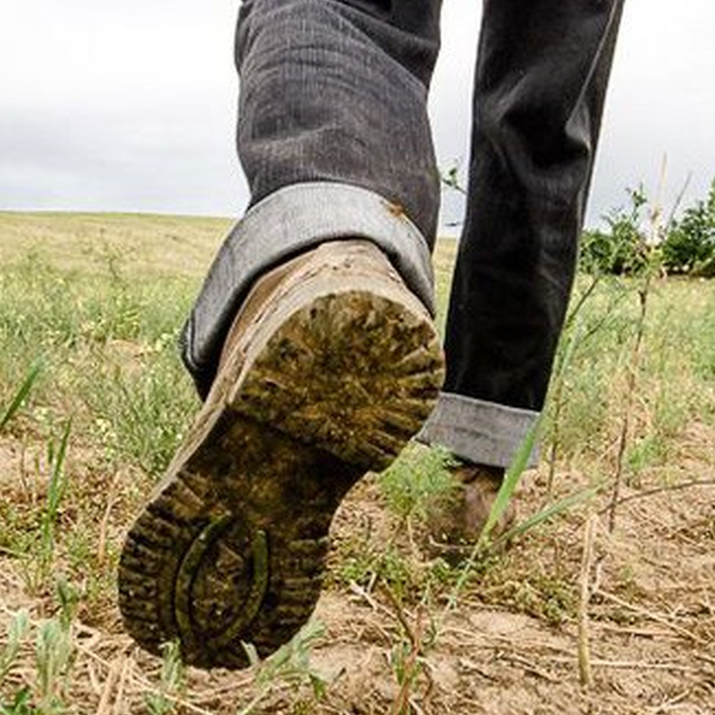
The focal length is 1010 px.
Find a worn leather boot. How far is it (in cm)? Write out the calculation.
Position in the image: (279, 452)
Endpoints: (161, 650), (384, 255)
Apparent size = √((384 − 161)² + (650 − 255)²) = 454 px
Real size ≈ 26.5 cm
Depth = focal length × real size / apparent size = 1010 × 26.5 / 454 = 59.0 cm
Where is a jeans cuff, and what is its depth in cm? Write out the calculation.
Position in the image: (286, 242)
Endpoints: (183, 325), (398, 209)
Apparent size = √((398 − 183)² + (325 − 209)²) = 244 px
Real size ≈ 15.7 cm
Depth = focal length × real size / apparent size = 1010 × 15.7 / 244 = 65.0 cm
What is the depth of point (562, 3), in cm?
91.8
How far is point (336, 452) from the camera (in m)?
0.586
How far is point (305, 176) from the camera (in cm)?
66.0
